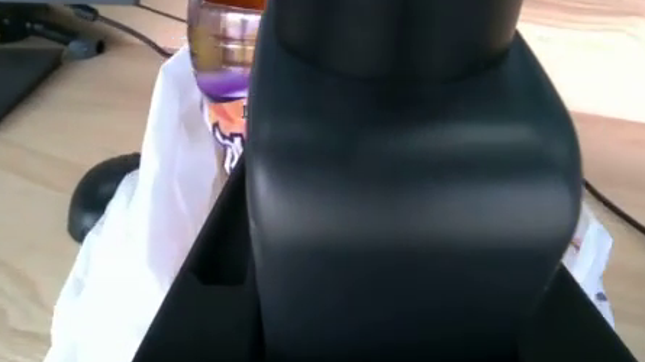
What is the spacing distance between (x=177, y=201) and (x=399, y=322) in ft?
0.677

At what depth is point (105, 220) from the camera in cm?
31.5

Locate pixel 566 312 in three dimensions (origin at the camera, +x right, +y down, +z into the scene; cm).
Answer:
(4.0, 2.1, 7.9)

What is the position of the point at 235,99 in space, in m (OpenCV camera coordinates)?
(-0.037, -0.035, 0.202)

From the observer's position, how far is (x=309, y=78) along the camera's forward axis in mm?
60

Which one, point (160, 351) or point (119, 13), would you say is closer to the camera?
point (160, 351)

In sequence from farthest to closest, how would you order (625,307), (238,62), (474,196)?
(625,307) > (238,62) > (474,196)

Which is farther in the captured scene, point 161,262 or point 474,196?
point 161,262

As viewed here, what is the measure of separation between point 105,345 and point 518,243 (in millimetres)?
212

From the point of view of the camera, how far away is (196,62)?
210 mm

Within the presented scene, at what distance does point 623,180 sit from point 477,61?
43.5cm

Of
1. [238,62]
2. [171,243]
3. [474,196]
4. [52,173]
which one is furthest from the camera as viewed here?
[52,173]

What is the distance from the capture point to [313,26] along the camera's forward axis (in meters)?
0.059

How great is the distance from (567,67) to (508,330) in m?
0.498

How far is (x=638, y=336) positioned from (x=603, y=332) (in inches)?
10.61

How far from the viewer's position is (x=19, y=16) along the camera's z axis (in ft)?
1.976

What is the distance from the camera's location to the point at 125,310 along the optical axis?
0.730 ft

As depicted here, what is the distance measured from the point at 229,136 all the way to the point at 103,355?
0.368 ft

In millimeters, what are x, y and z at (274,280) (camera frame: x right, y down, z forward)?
(-6, 12, 61)

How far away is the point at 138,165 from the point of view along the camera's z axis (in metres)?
0.362

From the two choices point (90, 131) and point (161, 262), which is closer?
point (161, 262)

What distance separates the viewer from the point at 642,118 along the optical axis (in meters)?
0.496

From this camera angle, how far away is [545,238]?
2.18 inches
